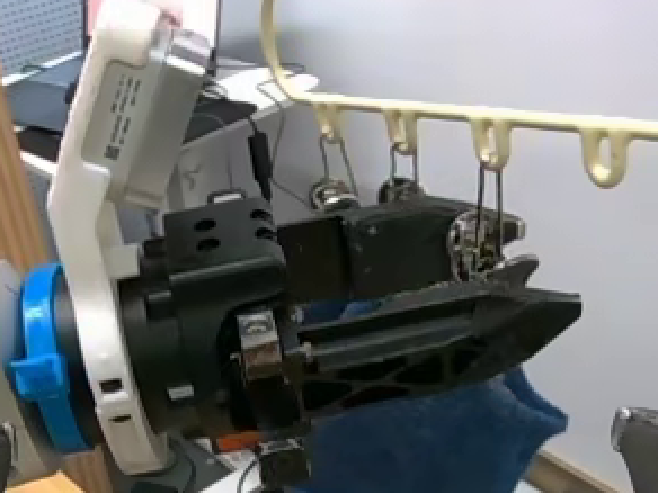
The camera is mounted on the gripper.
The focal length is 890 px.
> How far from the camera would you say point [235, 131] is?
Roughly 118.0 cm from the viewpoint.
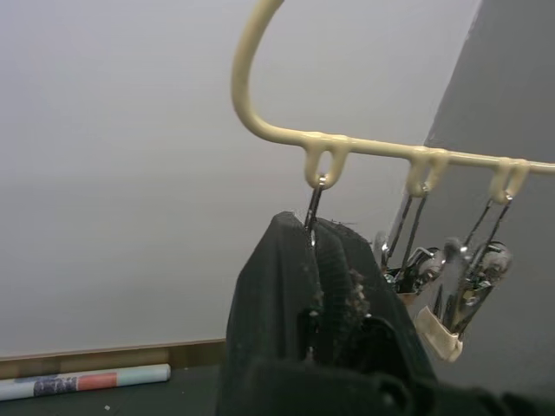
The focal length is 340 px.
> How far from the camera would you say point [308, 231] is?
Roughly 8.5 cm from the viewpoint.
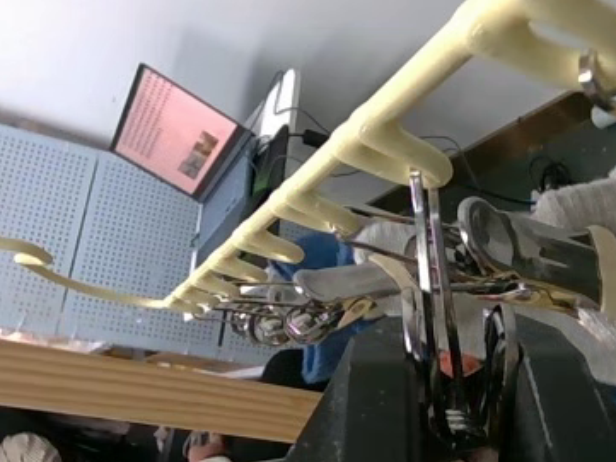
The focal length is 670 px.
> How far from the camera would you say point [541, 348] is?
Roughly 7.8 cm from the viewpoint.
